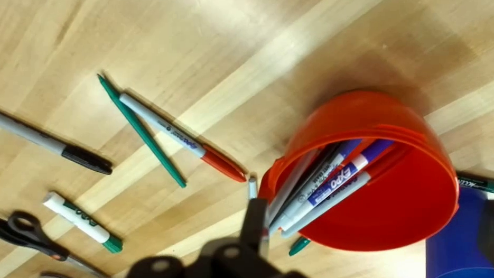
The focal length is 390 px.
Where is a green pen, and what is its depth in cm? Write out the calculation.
Position in the image: (128, 113)
Opposite edges: (97, 74), (185, 186)
Span in pixels = √((185 − 97)² + (186 − 74)²) = 142 px
True span ≈ 14.2 cm
Depth = focal length × true span / span in pixels = 390 × 14.2 / 142 = 39.0 cm
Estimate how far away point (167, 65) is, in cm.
32.1
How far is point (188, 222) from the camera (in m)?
0.486
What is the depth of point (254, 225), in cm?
13.1
